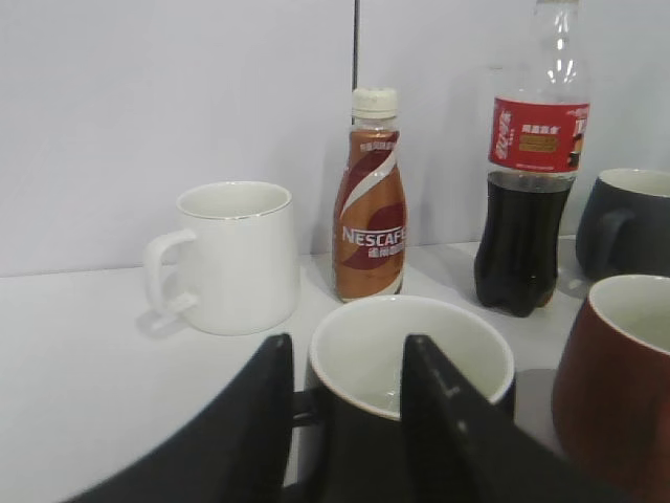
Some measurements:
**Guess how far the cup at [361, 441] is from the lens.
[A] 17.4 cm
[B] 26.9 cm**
[A] 17.4 cm

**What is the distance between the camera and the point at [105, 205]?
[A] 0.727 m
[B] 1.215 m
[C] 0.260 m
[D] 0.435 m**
[D] 0.435 m

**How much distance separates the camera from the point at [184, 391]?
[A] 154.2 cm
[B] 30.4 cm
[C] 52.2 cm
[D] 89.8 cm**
[B] 30.4 cm

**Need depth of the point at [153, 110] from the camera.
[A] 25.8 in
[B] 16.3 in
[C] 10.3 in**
[B] 16.3 in

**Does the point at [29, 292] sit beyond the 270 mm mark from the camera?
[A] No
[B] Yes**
[B] Yes

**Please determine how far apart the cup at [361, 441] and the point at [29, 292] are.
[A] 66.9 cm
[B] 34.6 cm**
[B] 34.6 cm

